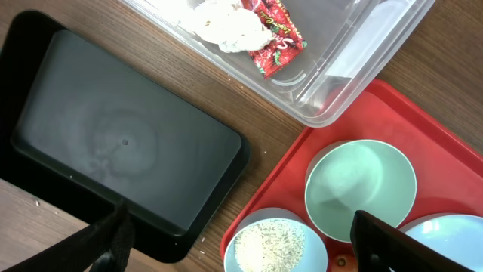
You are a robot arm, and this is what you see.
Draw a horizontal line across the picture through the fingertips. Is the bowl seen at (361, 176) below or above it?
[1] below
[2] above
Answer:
2
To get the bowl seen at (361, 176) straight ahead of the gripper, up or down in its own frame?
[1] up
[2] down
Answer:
2
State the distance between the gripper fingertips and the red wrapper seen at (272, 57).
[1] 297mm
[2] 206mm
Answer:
2
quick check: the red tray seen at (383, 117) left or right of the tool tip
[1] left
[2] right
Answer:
2
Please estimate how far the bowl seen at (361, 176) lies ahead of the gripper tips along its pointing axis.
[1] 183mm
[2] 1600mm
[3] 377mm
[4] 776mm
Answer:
1
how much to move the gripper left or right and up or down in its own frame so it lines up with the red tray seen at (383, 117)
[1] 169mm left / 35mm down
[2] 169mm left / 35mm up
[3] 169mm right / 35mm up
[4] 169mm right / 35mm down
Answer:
4
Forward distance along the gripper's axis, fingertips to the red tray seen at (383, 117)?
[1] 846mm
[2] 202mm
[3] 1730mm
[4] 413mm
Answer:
2
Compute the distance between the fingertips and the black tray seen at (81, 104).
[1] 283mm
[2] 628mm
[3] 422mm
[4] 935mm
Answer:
1
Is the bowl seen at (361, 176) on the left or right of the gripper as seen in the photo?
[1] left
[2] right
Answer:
2
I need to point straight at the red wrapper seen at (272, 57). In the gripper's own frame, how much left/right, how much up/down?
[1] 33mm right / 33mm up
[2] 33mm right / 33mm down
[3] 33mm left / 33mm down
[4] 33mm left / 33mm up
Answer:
1
